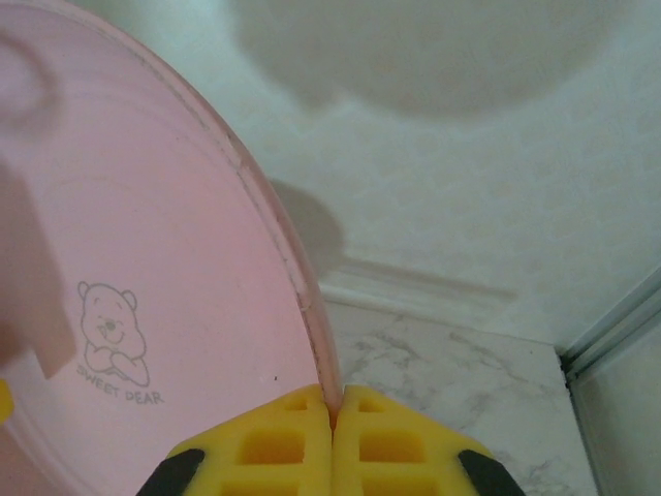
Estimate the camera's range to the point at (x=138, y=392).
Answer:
roughly 140 mm
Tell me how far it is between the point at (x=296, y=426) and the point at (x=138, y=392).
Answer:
roughly 93 mm
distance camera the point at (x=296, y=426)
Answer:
roughly 71 mm
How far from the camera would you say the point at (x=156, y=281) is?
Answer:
roughly 123 mm
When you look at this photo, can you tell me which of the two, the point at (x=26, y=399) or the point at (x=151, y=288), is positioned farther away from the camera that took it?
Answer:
the point at (x=26, y=399)
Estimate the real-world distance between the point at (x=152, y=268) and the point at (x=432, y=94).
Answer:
roughly 333 mm
